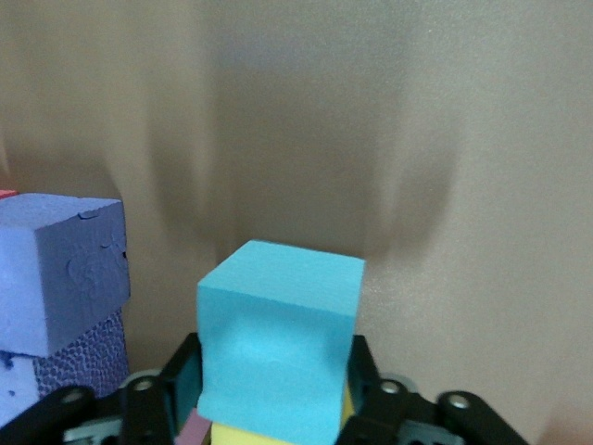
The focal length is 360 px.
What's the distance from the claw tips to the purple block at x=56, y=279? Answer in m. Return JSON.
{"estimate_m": 0.103}
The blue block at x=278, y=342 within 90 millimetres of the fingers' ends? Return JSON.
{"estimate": true}
